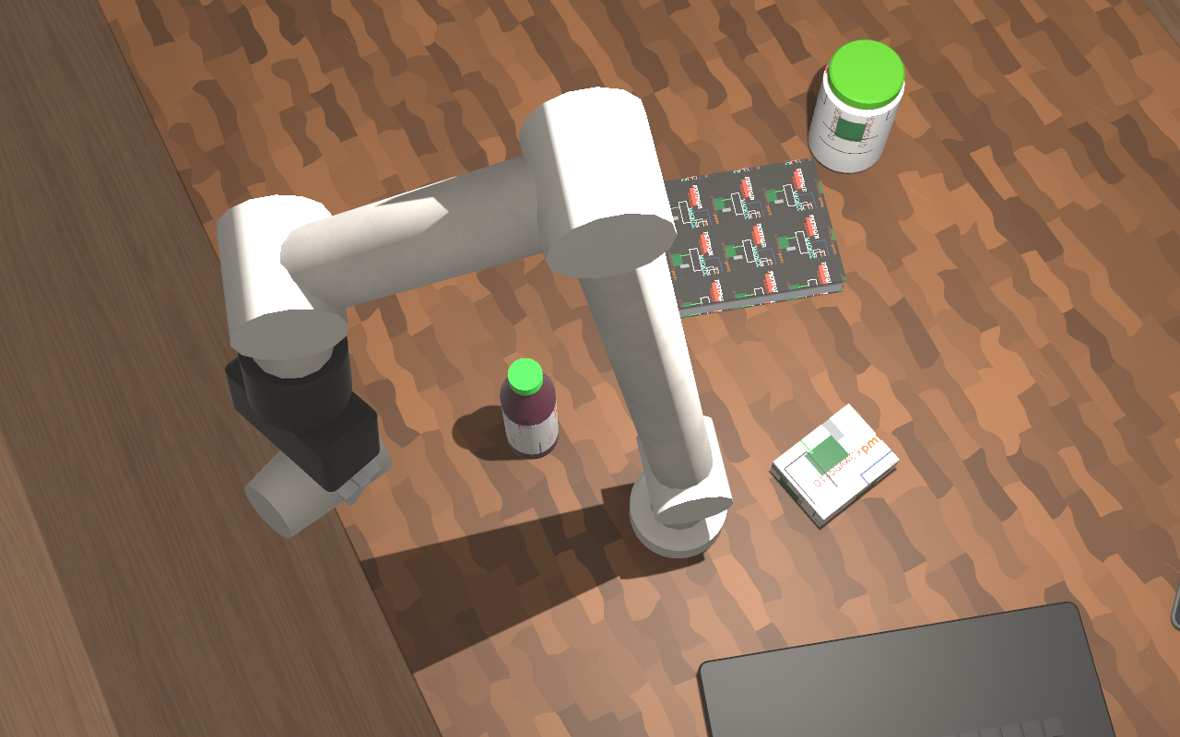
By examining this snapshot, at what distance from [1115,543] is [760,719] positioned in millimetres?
379

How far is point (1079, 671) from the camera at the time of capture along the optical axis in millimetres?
1304

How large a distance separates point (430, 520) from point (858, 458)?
0.408m

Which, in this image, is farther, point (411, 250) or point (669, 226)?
point (411, 250)

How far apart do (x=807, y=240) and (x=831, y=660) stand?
0.416 metres

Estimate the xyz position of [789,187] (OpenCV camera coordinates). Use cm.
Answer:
(20.3, -18.4, 147.5)

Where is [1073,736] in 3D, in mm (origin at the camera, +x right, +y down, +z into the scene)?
(427, 325, 1282)

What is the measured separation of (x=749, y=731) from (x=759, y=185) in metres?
0.544

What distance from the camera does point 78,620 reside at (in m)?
2.282

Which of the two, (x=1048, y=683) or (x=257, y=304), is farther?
(x=1048, y=683)

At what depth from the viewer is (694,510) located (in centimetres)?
124.0

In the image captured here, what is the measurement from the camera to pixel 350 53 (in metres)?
1.570

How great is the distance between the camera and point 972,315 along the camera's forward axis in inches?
57.06

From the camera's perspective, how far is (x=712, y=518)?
4.382 feet

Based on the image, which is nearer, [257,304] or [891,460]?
[257,304]

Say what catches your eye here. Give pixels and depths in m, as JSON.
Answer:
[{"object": "book", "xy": [751, 239], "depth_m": 1.453}, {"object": "bottle", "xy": [529, 410], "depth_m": 1.284}]

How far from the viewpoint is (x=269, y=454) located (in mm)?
2384

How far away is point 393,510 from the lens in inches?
54.19
